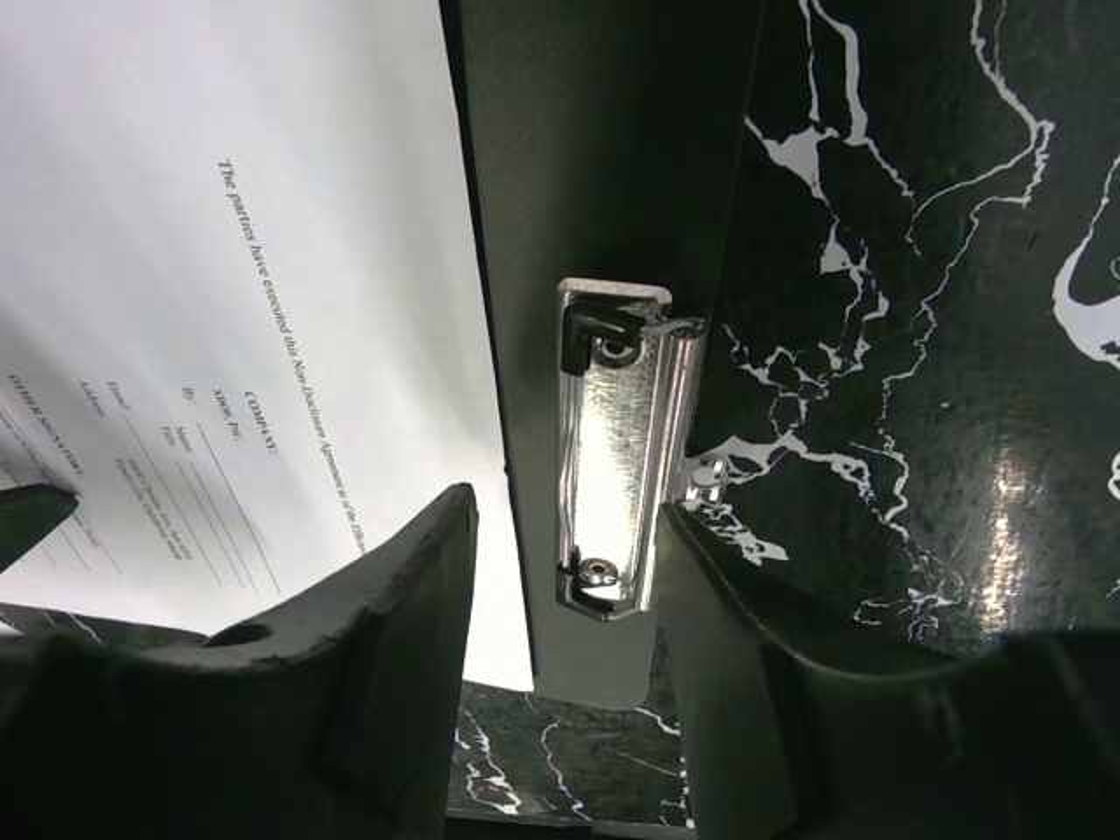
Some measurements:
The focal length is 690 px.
Q1. the shiny metal clip, width
Write "n/a" for anything that's not in the picture.
A1. 2.9 centimetres

